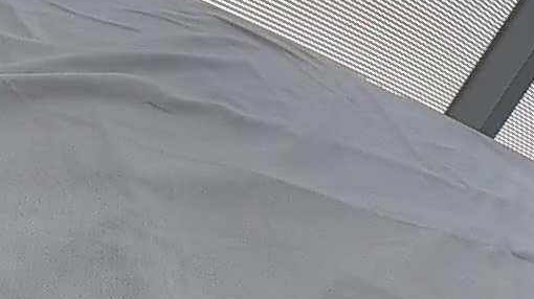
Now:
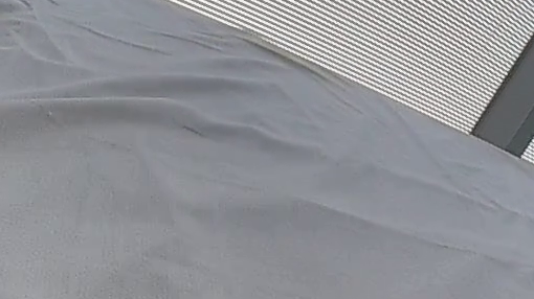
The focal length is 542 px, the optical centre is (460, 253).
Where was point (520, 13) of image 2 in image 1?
out of view
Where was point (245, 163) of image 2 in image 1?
[208, 139]
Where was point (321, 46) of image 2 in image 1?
[295, 24]
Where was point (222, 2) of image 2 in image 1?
out of view
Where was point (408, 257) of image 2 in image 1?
[369, 233]
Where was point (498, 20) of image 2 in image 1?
[474, 1]
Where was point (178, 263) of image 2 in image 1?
[134, 235]
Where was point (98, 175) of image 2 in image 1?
[59, 149]
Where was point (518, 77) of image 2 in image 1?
[493, 58]
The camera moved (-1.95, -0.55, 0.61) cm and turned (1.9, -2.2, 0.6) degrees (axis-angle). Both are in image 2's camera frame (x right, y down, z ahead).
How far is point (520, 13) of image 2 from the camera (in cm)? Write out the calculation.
In image 1: out of view, so can't triangulate
Depth by eye ≈ 140.5 cm
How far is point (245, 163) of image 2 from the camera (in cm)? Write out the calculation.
In image 1: (208, 139)
Lens distortion: too large to triangulate
Depth by eye ≈ 49.3 cm
